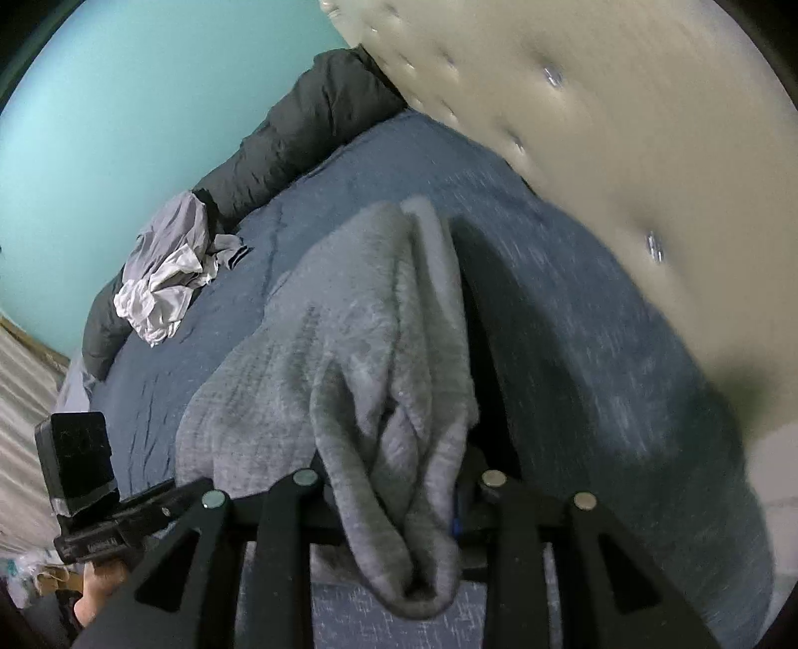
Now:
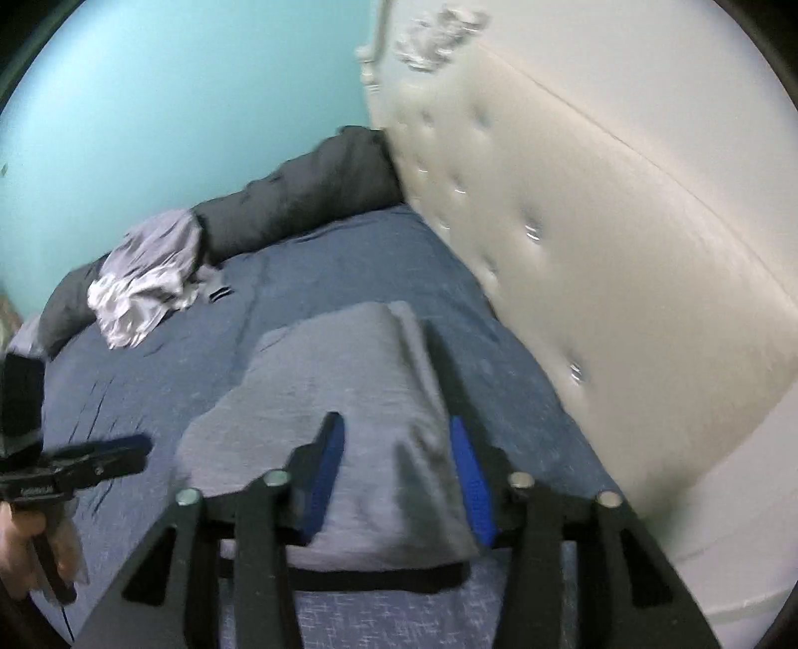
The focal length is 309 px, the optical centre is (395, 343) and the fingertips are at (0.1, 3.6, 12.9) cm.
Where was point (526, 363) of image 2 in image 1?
[587, 244]
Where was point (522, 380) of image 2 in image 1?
[587, 267]
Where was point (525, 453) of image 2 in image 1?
[607, 363]
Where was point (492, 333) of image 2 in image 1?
[536, 214]
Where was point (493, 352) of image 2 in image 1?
[543, 236]
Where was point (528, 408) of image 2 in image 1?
[601, 302]
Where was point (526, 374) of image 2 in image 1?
[590, 257]
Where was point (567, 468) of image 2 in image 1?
[661, 376]
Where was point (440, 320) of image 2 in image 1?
[471, 210]
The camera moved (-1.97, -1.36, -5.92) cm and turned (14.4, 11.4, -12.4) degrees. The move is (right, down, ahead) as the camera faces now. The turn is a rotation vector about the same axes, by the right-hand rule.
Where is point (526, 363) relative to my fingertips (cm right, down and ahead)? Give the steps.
In image 1: (587, 244)
Lens distortion: too large to triangulate
Depth ~ 27.8 cm
Right of the camera ~ 12.7 cm
Down from the camera ~ 2.0 cm
Offset = (right, down, depth) - fingertips = (12.7, 2.0, 27.8) - (0.1, 3.6, 12.9) = (12.6, -1.6, 14.9) cm
Between the fingers? no
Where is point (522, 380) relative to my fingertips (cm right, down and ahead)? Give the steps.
In image 1: (587, 267)
Lens distortion: too large to triangulate
Depth ~ 26.7 cm
Right of the camera ~ 11.8 cm
Down from the camera ~ 3.5 cm
Offset = (right, down, depth) - fingertips = (11.8, 3.5, 26.7) - (0.1, 3.6, 12.9) = (11.7, -0.1, 13.8) cm
Between the fingers? no
